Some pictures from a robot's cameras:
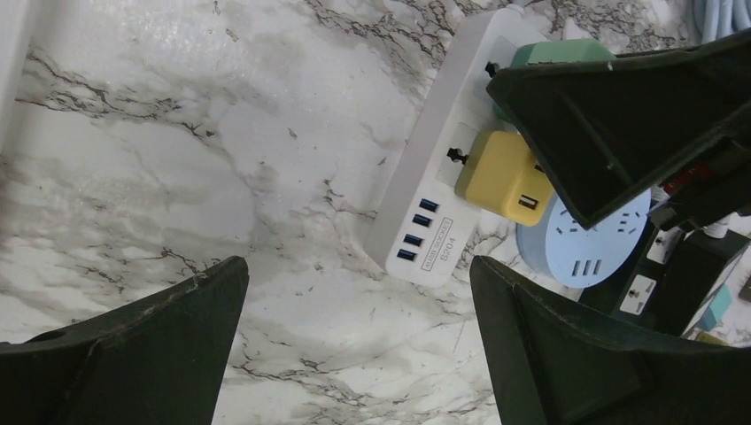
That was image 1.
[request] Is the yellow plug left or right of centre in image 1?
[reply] right
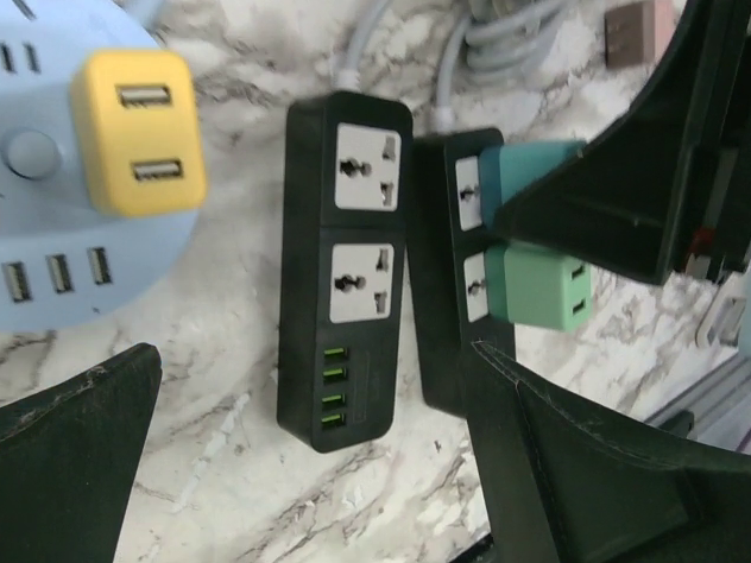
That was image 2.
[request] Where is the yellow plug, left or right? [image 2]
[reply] left
